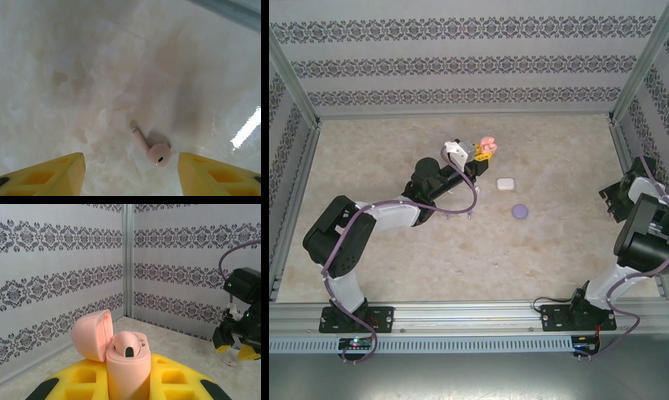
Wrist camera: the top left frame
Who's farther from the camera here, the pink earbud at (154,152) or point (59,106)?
point (59,106)
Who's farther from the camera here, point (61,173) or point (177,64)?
point (177,64)
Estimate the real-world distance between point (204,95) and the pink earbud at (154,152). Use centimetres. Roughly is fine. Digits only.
5
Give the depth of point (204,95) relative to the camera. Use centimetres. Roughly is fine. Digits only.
10
